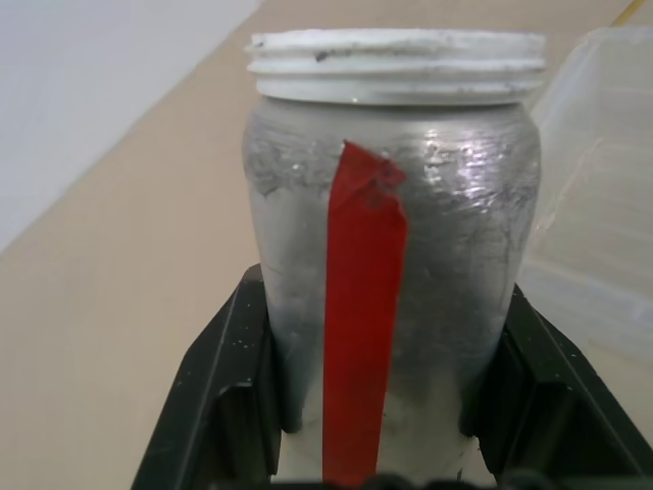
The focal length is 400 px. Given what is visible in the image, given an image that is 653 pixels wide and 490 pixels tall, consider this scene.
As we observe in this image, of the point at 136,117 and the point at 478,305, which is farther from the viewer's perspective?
the point at 136,117

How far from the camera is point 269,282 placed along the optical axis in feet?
0.208

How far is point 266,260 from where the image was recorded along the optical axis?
62 millimetres

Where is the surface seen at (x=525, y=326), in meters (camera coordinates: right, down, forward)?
(0.034, 0.014, 0.069)

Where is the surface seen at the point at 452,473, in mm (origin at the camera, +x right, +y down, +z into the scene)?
(24, 44, 77)

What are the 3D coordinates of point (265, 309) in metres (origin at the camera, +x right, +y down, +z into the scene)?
(-0.011, 0.011, 0.071)

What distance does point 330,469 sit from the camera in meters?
0.070

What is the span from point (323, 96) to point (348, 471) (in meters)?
0.062

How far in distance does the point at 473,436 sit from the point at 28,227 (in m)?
0.466

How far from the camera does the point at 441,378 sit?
62 mm

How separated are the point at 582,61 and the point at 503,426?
0.182 m

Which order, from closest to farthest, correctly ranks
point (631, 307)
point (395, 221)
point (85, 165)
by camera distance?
point (395, 221), point (631, 307), point (85, 165)

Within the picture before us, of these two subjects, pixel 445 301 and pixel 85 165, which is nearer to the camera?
pixel 445 301

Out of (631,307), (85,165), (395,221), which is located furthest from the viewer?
(85,165)

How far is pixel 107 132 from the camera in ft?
1.328

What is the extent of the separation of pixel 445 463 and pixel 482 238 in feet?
0.148

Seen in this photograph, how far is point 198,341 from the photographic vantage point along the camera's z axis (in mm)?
66

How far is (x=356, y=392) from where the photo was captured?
0.201 feet

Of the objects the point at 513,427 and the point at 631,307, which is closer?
the point at 513,427

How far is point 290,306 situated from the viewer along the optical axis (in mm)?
62

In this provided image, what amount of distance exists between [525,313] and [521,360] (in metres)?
0.012

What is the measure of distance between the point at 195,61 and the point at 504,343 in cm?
45.3

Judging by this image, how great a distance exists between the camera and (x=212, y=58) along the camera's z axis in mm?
430
